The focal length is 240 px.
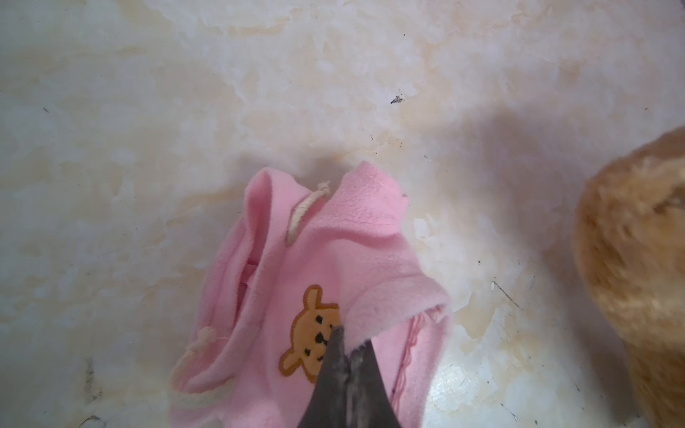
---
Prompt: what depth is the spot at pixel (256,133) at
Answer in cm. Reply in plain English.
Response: 19.6 centimeters.

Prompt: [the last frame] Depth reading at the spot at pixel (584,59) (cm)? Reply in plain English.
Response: I'd estimate 31.1 centimeters.

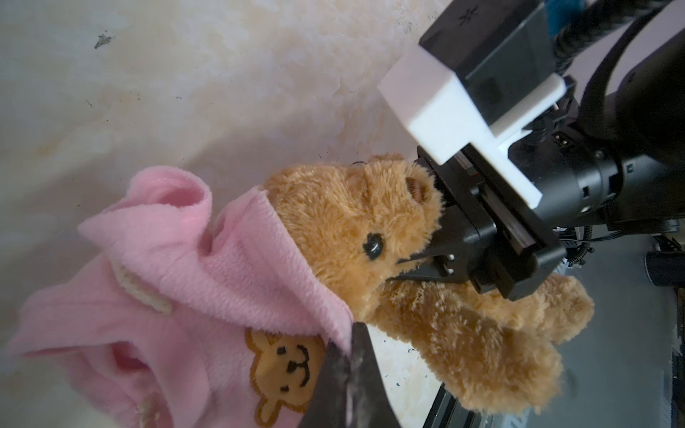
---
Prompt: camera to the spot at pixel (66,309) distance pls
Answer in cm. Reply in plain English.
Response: The spot at pixel (66,309) sits about 8.8 centimeters away.

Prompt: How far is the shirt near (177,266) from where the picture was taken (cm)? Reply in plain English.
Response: Around 8.8 centimeters.

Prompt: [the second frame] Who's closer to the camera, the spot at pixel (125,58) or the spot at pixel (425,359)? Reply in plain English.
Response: The spot at pixel (425,359), it seems.

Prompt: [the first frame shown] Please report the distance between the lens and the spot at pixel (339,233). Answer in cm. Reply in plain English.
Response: Close to 13.0 centimeters.

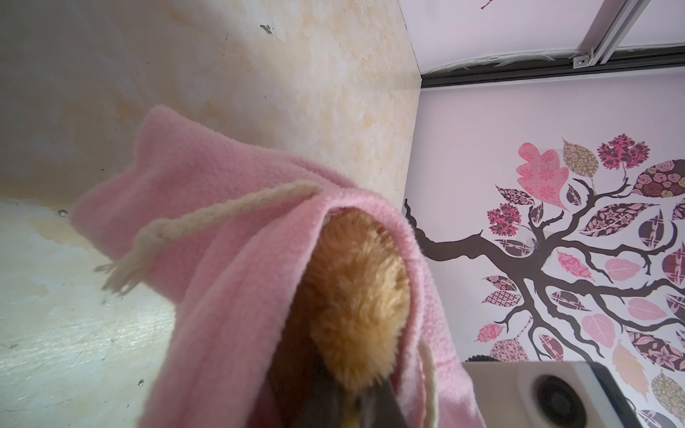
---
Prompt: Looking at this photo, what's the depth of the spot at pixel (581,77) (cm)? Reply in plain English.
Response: I'd say 62.1 centimeters.

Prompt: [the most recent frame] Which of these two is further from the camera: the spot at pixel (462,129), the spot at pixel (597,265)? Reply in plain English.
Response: The spot at pixel (462,129) is further away.

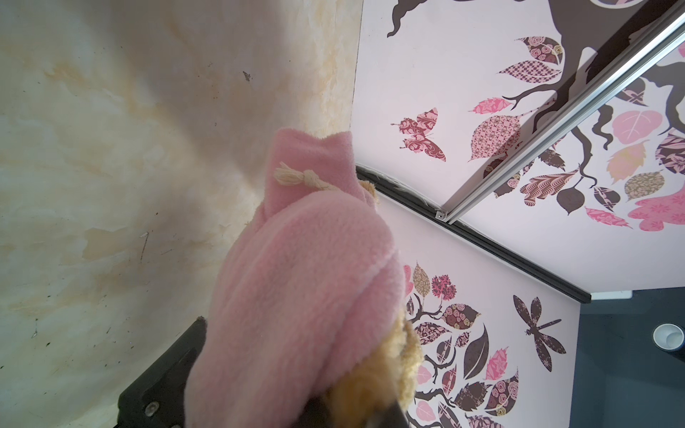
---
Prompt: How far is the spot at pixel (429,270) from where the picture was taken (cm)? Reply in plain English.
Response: Estimated at 83.6 centimeters.

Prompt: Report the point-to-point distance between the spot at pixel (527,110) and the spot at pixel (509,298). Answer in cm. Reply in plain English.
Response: My estimate is 61.1 centimeters.

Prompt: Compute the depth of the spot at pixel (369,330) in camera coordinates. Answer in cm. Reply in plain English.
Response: Close to 7.4 centimeters.

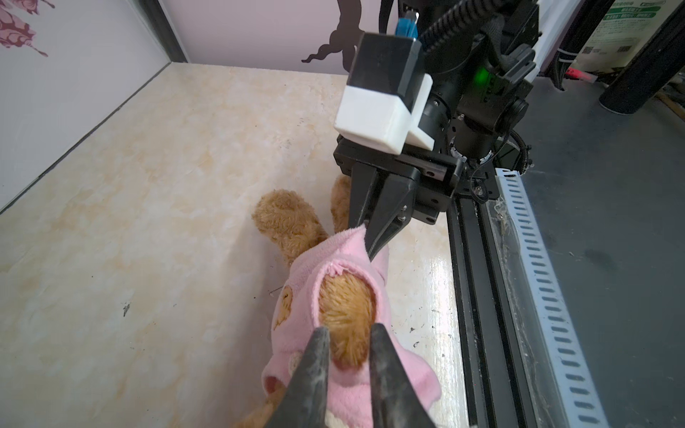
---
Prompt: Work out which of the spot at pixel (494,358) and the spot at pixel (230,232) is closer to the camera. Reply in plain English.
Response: The spot at pixel (494,358) is in front.

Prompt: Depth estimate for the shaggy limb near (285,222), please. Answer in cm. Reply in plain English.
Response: Its depth is about 25.2 centimeters.

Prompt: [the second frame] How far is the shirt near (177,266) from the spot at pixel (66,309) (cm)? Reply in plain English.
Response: Just about 4.3 centimeters.

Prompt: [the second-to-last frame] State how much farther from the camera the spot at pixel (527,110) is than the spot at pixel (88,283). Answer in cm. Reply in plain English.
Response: 28.9 centimeters farther.

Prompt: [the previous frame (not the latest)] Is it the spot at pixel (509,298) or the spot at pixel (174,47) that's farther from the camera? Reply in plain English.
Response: I think the spot at pixel (509,298).

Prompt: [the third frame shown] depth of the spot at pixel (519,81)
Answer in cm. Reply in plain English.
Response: 69.1 centimeters.

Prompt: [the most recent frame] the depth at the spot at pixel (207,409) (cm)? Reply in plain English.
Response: It's roughly 24.5 centimeters from the lens.

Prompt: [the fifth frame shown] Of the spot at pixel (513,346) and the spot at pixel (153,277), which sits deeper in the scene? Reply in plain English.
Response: My answer is the spot at pixel (153,277).

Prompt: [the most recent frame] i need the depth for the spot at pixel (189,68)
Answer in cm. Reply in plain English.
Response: Somewhere near 64.3 centimeters.

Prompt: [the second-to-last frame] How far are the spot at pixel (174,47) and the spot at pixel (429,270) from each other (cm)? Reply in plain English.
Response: Roughly 84.7 centimeters in a straight line.

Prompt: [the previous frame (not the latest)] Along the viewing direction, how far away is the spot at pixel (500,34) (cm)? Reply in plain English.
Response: Somewhere near 41.8 centimeters.

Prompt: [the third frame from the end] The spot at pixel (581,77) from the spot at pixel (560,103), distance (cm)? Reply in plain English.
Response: Close to 7.1 centimeters.

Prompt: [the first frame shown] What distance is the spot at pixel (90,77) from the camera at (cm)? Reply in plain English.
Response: Estimated at 17.9 centimeters.

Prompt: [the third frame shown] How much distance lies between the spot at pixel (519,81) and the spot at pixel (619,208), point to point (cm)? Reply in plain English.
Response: About 39.2 centimeters.

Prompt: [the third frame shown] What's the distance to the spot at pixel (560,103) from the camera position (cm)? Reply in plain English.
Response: Roughly 64.1 centimeters from the viewpoint.

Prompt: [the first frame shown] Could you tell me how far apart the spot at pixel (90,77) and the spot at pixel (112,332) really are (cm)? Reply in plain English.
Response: Roughly 17.2 centimeters.

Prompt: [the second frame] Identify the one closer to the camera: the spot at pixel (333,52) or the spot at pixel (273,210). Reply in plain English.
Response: The spot at pixel (273,210) is nearer the lens.

